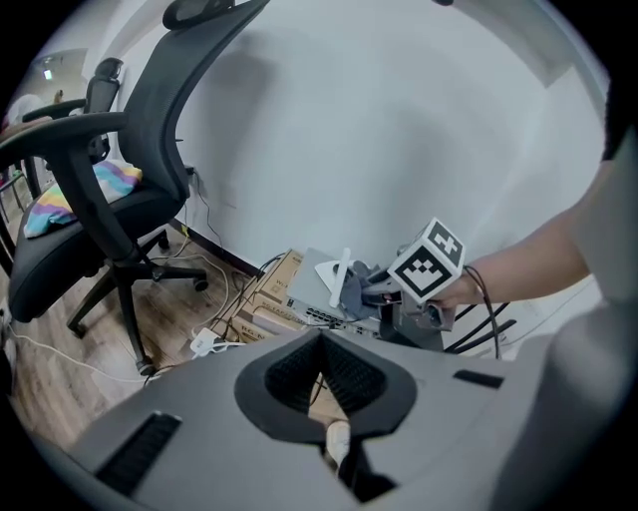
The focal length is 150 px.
How far does the camera sit from point (404,194)?
38.8 cm
Give me the direct distance from point (249,306) to point (317,261).
23.8 cm
Tell me how far into the scene point (282,226) sits, measured from the camera.
54.1 cm
I'd like the distance from the camera to point (249,306).
40.1 cm
Range to point (317,261)?
43.2 cm
depth from camera for point (223,251)
69.1 cm
